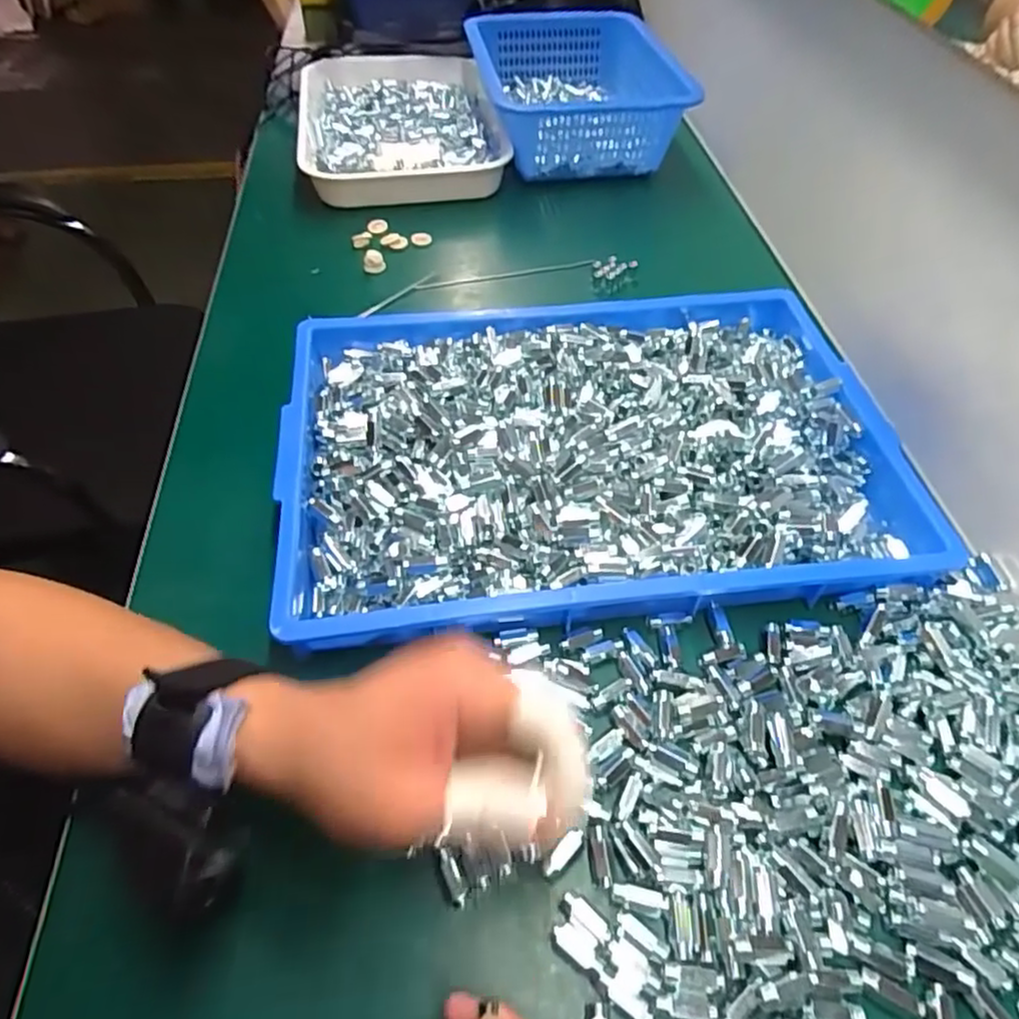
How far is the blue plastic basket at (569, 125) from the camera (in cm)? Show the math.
Edges: (485, 94), (703, 94)
Real size ≈ 27.0 cm
Size in pixels = 703 − 485 = 218 px
Focal length ≈ 660 px
Depth = focal length × real size ÷ size in pixels = 660 × 27.0 ÷ 218 = 81.7 cm
